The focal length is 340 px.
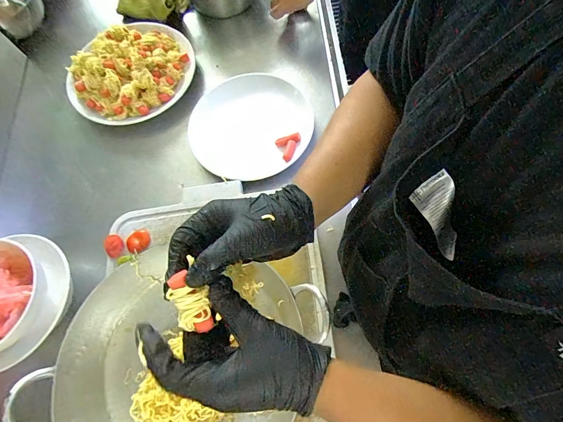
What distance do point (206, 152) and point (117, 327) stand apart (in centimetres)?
32.2

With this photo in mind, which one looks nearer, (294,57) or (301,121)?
(301,121)

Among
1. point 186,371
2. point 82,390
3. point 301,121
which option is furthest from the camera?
point 301,121

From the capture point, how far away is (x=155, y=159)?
2.238ft

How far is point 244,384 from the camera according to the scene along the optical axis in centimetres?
25.3

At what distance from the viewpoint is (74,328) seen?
499 millimetres

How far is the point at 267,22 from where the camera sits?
0.769 m

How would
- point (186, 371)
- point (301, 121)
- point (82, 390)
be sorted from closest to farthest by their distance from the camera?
point (186, 371) → point (82, 390) → point (301, 121)

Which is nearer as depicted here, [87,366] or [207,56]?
[87,366]

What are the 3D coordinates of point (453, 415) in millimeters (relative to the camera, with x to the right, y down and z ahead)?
(138, 163, 258)

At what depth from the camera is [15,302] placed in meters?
0.488

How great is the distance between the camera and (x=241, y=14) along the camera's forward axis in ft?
2.554

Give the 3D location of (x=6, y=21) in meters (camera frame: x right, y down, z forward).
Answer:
(-0.593, -0.412, 0.800)

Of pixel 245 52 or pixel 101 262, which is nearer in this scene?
pixel 101 262

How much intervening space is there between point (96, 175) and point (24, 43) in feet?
1.279

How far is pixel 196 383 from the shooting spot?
0.253m

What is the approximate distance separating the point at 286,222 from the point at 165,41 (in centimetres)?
62.5

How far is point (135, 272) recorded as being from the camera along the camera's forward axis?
20.69 inches

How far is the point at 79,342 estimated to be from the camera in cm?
50.0

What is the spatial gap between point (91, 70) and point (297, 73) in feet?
1.324

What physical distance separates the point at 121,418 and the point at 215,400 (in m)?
0.327

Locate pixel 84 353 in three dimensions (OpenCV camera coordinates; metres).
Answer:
(-0.271, 0.197, 0.501)

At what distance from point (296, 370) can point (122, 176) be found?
22.88 inches
